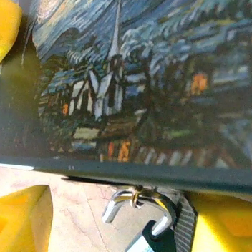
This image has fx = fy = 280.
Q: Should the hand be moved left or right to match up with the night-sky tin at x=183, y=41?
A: Right, no doubt.
